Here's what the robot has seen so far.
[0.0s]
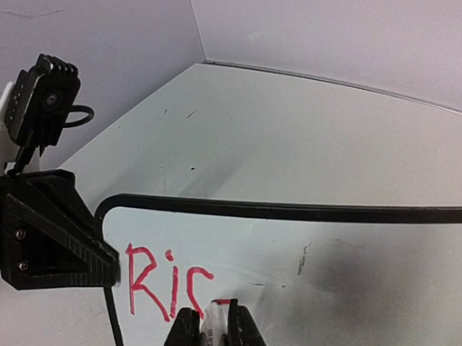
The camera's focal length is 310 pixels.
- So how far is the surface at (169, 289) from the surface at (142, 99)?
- about 58.2 cm
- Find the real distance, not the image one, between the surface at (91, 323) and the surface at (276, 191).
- about 27.1 cm
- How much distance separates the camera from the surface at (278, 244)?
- about 13.0 cm
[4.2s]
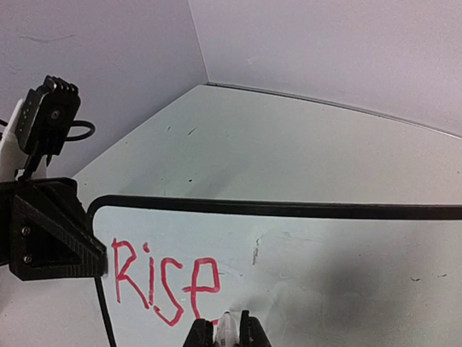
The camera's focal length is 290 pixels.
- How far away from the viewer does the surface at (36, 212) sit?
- about 15.8 cm
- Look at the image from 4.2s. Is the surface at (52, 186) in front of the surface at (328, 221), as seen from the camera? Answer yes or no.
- no
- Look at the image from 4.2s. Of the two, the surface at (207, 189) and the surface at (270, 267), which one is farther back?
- the surface at (207, 189)
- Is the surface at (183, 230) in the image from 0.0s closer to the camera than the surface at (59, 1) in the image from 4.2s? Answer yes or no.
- yes
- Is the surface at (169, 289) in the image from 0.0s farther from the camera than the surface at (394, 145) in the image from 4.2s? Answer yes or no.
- no
